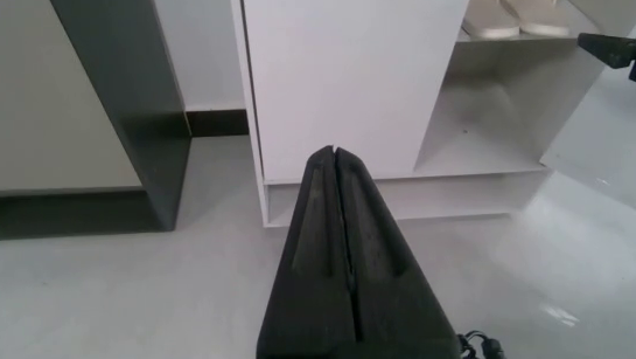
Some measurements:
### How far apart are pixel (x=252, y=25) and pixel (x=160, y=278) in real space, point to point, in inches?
18.1 in.

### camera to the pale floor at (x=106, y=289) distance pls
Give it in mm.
639 mm.

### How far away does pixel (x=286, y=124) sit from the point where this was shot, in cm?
54.5 cm.

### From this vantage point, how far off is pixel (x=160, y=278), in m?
0.655 m.

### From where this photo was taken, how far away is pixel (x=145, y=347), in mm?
582 mm.

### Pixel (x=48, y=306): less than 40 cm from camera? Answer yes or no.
No.

